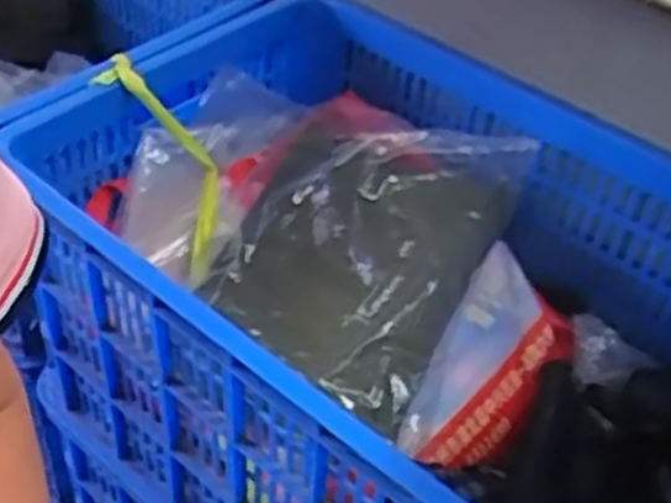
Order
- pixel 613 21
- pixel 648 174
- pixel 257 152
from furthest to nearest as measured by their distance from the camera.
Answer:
pixel 257 152, pixel 648 174, pixel 613 21

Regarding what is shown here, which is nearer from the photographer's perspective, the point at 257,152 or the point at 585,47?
the point at 585,47

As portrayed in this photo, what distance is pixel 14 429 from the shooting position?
0.365 m

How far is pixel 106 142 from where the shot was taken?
862mm

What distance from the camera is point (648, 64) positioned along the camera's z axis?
745 mm

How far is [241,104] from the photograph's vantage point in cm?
93.4

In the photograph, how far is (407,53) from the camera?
928 mm

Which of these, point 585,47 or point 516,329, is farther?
point 516,329

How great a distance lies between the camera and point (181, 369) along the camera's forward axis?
722mm

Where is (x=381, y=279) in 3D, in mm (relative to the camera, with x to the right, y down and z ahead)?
(39, 23, 796)

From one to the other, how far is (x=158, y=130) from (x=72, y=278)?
0.176 meters

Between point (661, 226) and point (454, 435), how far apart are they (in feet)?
0.839

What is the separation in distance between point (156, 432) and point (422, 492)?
0.336m

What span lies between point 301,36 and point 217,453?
448mm

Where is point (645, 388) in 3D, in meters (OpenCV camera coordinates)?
(0.282, 0.125, 0.877)

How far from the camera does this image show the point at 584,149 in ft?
2.798

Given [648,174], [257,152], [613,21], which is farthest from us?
[257,152]

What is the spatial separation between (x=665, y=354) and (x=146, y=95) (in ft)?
1.717

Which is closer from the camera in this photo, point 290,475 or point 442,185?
point 290,475

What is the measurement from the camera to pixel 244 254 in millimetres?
791

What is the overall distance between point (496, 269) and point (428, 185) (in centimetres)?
11.5

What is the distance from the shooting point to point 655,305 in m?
0.879

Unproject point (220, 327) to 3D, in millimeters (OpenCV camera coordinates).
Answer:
(-76, 50, 625)
